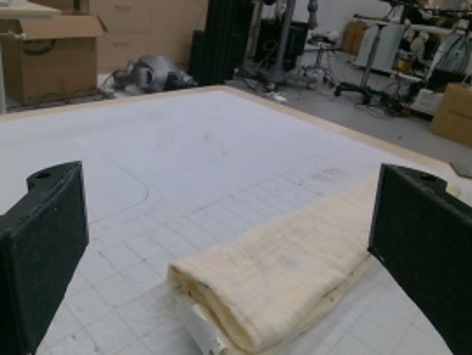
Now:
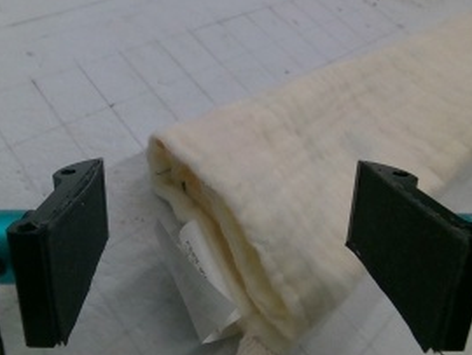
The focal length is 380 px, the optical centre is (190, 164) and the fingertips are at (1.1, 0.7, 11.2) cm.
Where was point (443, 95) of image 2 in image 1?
[341, 228]
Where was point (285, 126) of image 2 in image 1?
[242, 255]
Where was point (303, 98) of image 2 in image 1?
[252, 240]
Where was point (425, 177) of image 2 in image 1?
[332, 273]
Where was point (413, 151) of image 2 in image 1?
[325, 260]
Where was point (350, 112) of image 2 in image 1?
[283, 245]
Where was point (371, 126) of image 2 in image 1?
[297, 251]
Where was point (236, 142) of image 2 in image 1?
[214, 264]
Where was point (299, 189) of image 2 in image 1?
[254, 285]
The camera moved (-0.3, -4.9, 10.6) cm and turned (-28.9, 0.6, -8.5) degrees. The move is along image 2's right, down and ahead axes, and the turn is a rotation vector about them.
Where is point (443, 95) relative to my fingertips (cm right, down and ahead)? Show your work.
Same point in image 1: (341, 228)
Lens distortion: small
Corrected for the turn = (341, 228) rotated by (28.9, -0.6, 8.5) degrees = (344, 54)
Parallax in x = 344 - 443 = -99 px
Pixels from centre = 344 - 190 = 154 px
Depth = (focal length · move right - pixels from centre · move ahead) / parallax = (380 · (-0.3) - 154 · 10.6) / (-99) = (-114 - 1632.4) / (-99) = -1746.4 / (-99) = 17.6 cm
Right of the camera = (x - centre x) · depth / focal length = (443 - 190) · 17.6 / 380 = 11.7 cm
Down from the camera = (y - centre y) · depth / focal length = (95 - 164) · 17.6 / 380 = -3.2 cm
Offset = (right, down, depth) - fingertips = (11.7, -3.2, 17.6) - (1.1, 0.7, 11.2) = (10.6, -3.9, 6.4) cm
Between the fingers? no
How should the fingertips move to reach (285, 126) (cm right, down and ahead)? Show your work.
Same point in image 1: (242, 255)
Lens distortion: small
Corrected for the turn = (242, 255) rotated by (28.9, -0.6, 8.5) degrees = (239, 66)
Parallax in y = 66 - 126 = -60 px
Pixels from centre = 66 - 164 = -98 px
Depth = (focal length · move down - pixels from centre · move ahead) / parallax = (380 · (-4.9) - (-98) · 10.6) / (-60) = (-1862 - (-1038.8)) / (-60) = -823.2 / (-60) = 13.7 cm
Right of the camera = (x - centre x) · depth / focal length = (285 - 190) · 13.7 / 380 = 3.4 cm
Down from the camera = (y - centre y) · depth / focal length = (126 - 164) · 13.7 / 380 = -1.4 cm
Offset = (right, down, depth) - fingertips = (3.4, -1.4, 13.7) - (1.1, 0.7, 11.2) = (2.3, -2.1, 2.5) cm
Between the fingers? no
